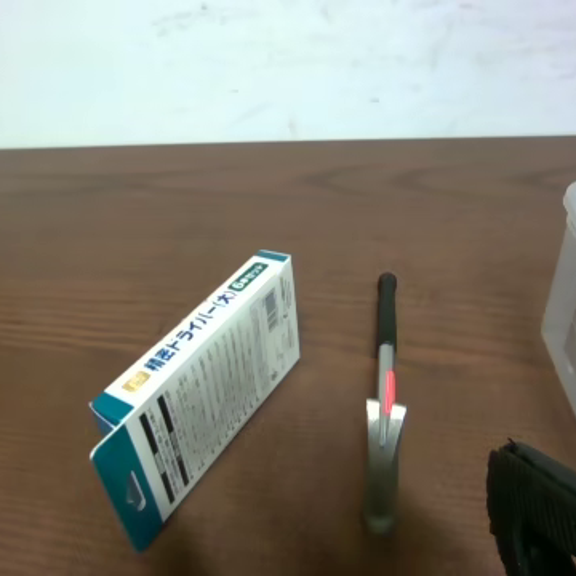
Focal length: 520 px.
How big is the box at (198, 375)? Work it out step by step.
Physical span ≈ 14.5 cm
Opposite edges: (106, 490), (290, 262)
Span in the image = √((290 - 106)² + (490 - 262)²) = 293 px
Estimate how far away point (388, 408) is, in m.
0.230
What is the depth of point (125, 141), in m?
0.640
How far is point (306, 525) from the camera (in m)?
0.245
